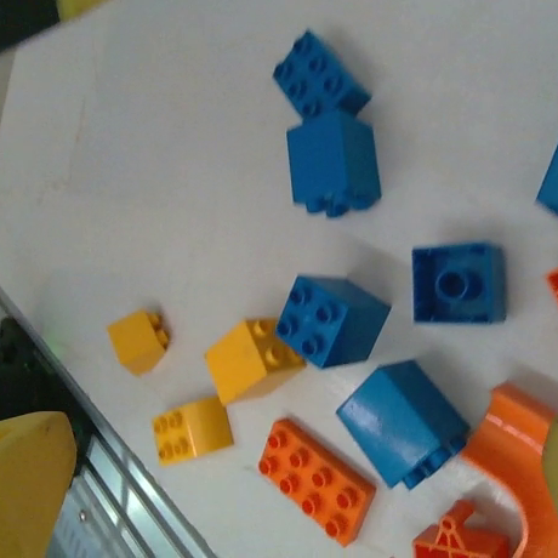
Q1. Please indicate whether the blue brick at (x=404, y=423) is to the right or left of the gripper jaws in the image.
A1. right

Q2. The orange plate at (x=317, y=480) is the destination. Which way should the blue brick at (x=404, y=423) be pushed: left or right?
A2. left

